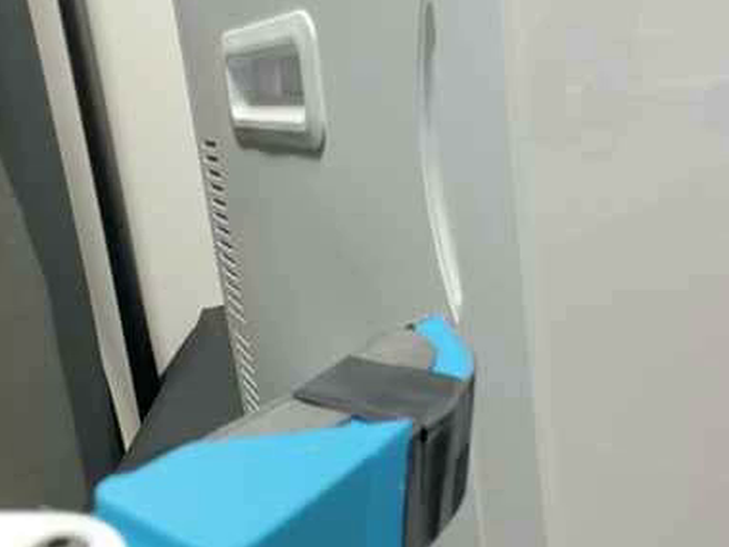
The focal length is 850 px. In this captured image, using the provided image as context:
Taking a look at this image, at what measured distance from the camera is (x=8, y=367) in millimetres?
779

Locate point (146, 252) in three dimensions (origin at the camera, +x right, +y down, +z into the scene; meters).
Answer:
(-0.236, -0.023, 0.914)

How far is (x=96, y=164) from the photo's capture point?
34.30 inches

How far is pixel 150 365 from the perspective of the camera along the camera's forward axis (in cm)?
93.0

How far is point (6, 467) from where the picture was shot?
2.622 feet

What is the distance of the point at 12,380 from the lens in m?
0.782

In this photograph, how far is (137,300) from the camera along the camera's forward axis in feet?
2.992

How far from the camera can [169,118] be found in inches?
34.58

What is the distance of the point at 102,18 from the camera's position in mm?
850

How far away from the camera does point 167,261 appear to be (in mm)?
918
